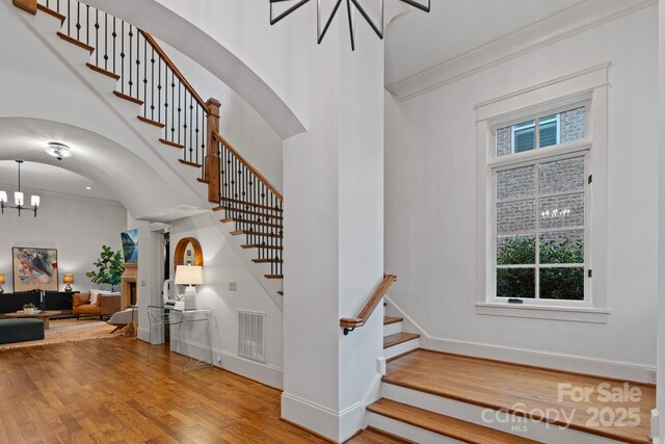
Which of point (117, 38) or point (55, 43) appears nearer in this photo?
point (55, 43)

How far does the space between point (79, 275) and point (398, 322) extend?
37.0ft

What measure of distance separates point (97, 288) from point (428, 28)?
12.5m

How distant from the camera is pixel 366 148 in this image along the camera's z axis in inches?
127

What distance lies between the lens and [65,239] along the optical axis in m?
11.0

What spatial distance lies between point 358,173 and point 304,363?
5.78ft

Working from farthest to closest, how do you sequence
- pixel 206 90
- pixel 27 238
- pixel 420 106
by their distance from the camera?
pixel 27 238 → pixel 206 90 → pixel 420 106

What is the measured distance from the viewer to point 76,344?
639cm

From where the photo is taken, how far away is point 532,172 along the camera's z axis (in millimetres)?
3770

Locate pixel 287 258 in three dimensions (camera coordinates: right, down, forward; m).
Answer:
(-0.43, 0.34, 3.26)

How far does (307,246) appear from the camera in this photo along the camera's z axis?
3.09 metres

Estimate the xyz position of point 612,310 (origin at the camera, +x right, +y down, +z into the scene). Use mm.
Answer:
(2546, 803, 3131)

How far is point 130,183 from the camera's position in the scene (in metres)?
5.18

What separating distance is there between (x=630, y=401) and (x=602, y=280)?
1028 mm

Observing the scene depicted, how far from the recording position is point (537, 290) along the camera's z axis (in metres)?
3.67

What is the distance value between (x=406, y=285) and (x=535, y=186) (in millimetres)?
1899

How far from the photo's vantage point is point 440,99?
4.37 m

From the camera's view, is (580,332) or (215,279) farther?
(215,279)

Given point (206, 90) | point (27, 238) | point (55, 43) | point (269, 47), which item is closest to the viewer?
point (269, 47)

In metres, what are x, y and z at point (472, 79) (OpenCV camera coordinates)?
(1.67, -1.70, 4.11)

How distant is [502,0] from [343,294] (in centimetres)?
314

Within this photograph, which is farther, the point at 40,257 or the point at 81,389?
the point at 40,257

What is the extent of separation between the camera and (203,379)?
436 centimetres
